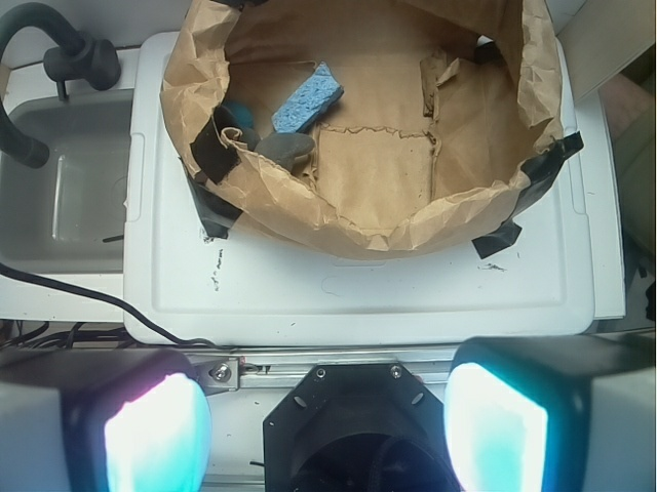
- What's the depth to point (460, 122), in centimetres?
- Approximately 29.3 centimetres.
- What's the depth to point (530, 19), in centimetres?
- Approximately 19.2 centimetres.
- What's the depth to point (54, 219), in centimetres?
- Approximately 37.1 centimetres.
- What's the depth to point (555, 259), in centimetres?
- Approximately 28.8 centimetres.
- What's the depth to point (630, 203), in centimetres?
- Approximately 40.7 centimetres.
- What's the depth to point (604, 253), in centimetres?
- Approximately 28.7 centimetres.
